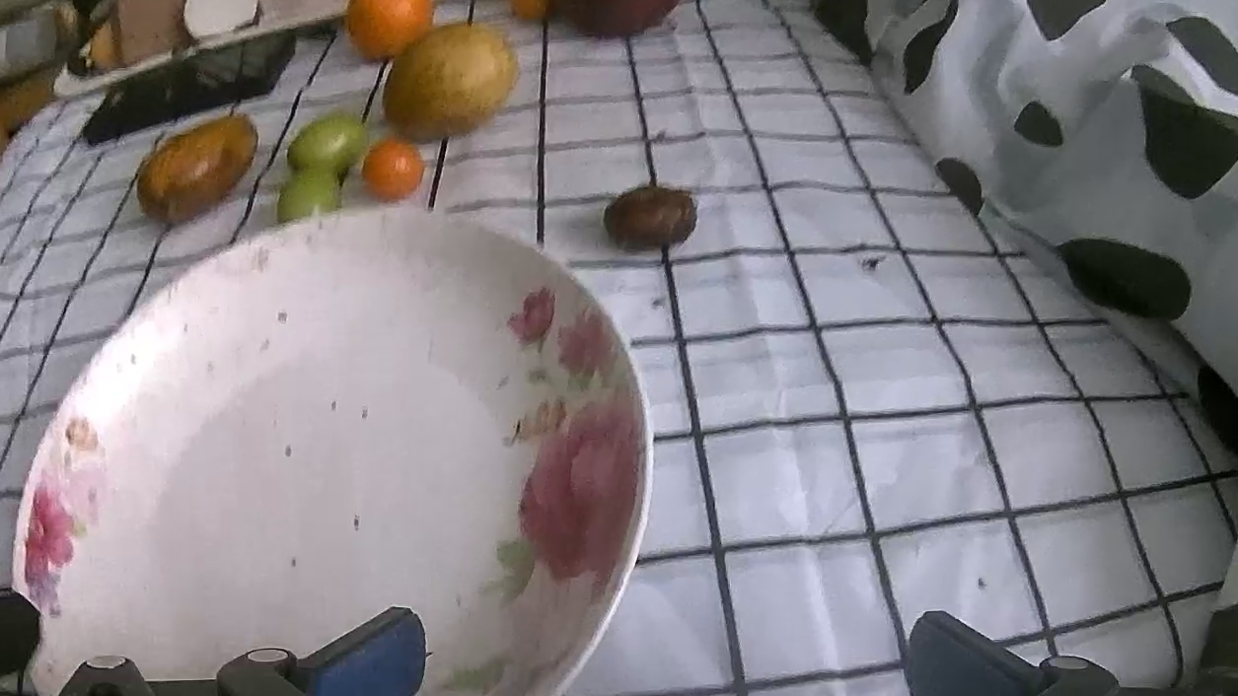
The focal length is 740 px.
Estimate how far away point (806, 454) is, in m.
0.22
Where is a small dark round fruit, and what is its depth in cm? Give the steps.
Position in the image: (654, 216)
Edges: (604, 216), (695, 216)
Span in the image = 695 - 604 = 91 px
Real span ≈ 3.4 cm
Distance from the camera = focal length * real span / span in the image = 740 * 3.4 / 91 = 27.6 cm
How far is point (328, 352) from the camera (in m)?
0.23
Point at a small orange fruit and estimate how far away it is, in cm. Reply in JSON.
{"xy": [391, 7], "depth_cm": 33.7}
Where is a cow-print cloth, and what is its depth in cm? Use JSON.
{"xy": [1185, 60], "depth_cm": 25.0}
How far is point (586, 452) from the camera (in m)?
0.20
